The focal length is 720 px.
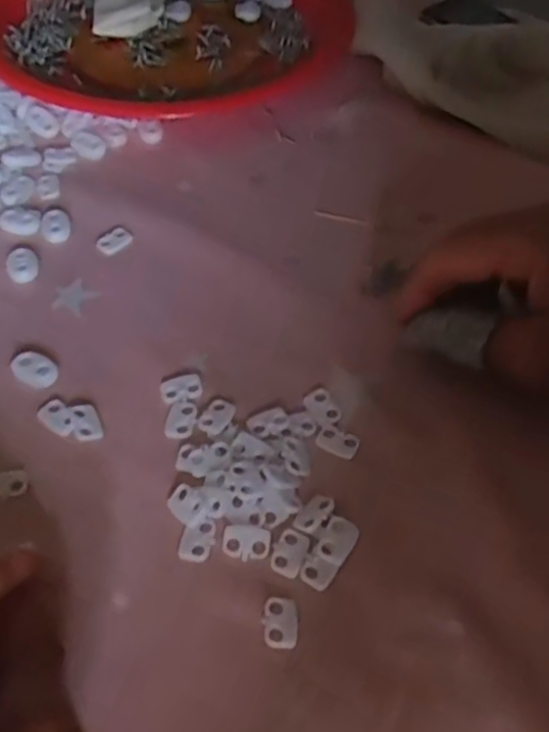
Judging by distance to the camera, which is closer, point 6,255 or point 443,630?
point 443,630

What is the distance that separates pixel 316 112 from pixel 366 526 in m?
0.289

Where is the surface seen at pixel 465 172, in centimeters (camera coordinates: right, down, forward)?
(10.8, -10.9, 41.0)

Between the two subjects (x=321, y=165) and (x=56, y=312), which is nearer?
(x=56, y=312)

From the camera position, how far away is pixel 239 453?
0.305 meters

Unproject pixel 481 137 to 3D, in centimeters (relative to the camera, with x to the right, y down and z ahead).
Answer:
(12.2, -13.5, 43.0)

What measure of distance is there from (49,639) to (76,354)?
0.491 ft

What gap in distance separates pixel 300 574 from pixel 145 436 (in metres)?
0.092

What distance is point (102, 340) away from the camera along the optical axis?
348 mm

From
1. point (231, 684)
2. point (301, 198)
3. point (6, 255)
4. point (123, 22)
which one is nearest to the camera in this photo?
point (231, 684)

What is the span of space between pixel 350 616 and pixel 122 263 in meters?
0.215

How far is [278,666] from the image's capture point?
0.832 feet

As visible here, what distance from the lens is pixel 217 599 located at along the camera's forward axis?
269 mm

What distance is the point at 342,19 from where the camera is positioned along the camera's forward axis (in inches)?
20.55

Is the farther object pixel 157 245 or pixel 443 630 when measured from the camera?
pixel 157 245

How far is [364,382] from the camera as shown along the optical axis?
0.334 metres

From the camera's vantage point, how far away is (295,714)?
24.4 centimetres

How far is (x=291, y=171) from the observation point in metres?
0.435

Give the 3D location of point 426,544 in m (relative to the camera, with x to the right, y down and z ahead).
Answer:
(0.060, 0.071, 0.282)

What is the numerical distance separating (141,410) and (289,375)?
0.070m

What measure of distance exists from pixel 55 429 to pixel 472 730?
20.2cm

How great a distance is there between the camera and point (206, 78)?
0.486 m

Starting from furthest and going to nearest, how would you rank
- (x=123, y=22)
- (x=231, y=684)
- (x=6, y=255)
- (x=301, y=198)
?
(x=123, y=22)
(x=301, y=198)
(x=6, y=255)
(x=231, y=684)
